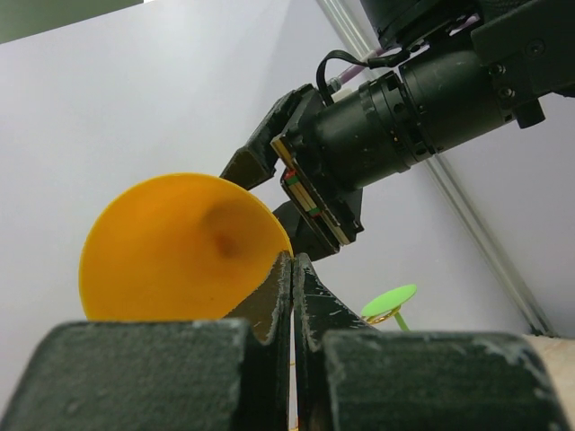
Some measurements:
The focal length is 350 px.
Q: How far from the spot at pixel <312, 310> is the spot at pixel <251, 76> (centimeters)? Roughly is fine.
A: It's about 67 cm.
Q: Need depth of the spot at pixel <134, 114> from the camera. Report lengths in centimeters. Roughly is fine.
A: That's 60 cm.
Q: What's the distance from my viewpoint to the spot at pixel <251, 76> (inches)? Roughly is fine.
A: Close to 27 in.
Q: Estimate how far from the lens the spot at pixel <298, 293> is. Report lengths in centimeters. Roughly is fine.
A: Estimated at 10 cm.
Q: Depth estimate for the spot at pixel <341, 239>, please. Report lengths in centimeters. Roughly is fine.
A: Looks like 22 cm.
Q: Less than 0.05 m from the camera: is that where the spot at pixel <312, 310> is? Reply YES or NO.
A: NO
